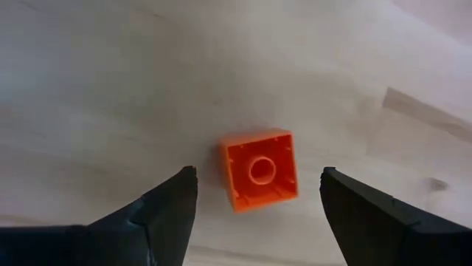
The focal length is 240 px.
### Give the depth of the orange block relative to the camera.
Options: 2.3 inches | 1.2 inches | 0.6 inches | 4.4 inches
4.4 inches

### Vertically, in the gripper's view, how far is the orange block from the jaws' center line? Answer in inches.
Up: 0.1 inches.

